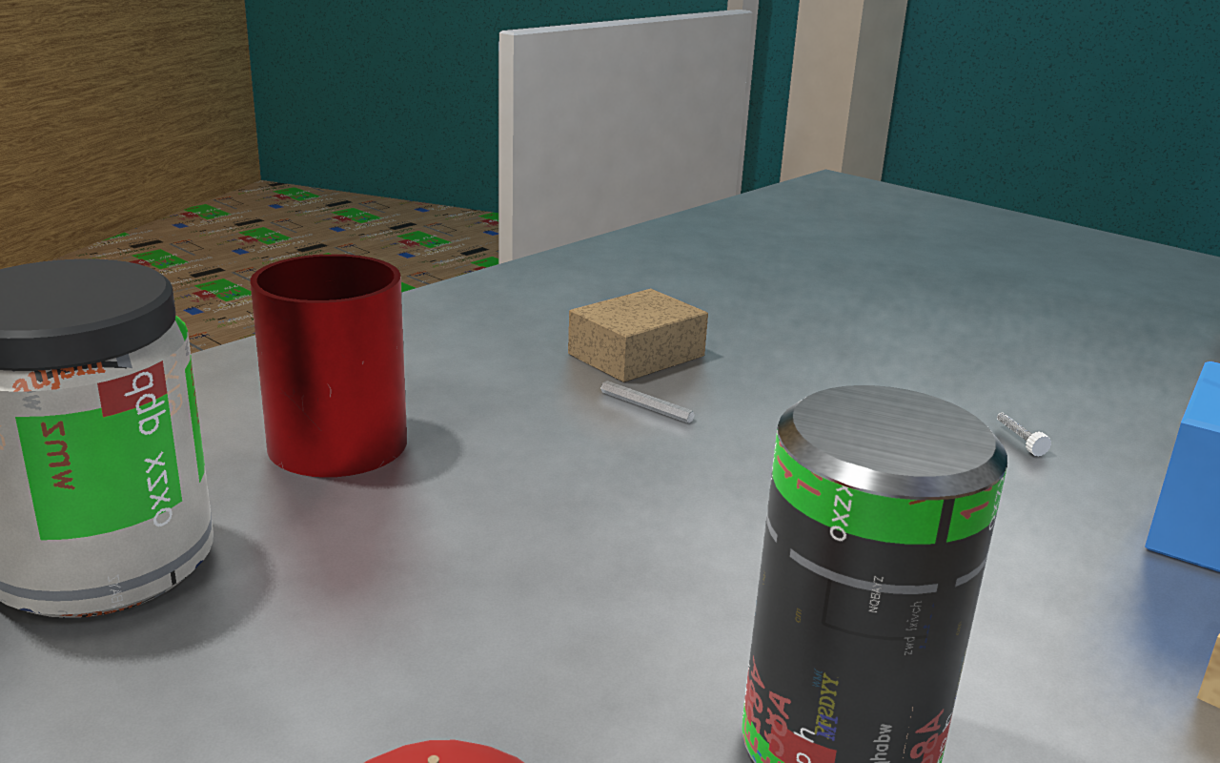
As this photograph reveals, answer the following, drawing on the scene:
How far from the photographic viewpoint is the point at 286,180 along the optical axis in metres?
4.476

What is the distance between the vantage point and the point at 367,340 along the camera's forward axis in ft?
1.643

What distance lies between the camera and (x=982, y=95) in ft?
11.548

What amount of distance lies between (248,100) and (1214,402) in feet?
14.337

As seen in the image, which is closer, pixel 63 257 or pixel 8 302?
pixel 8 302

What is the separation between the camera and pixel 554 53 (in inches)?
80.14

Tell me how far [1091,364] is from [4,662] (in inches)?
23.89

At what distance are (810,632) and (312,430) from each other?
278 mm

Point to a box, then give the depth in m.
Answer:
(637,334), 0.625 m

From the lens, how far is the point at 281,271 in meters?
0.531

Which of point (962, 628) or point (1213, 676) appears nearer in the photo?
point (962, 628)

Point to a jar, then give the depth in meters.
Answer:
[96,440], 0.386 meters

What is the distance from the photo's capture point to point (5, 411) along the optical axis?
37.4cm

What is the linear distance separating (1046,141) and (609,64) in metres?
1.953

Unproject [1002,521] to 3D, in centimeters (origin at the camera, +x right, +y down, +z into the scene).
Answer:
(18.3, 6.5, 51.1)

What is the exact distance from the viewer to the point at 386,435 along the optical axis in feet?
1.733

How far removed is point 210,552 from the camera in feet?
1.509

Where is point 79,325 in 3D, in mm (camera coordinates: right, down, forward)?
(-181, -19, 374)

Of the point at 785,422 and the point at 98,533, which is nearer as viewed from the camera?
the point at 785,422
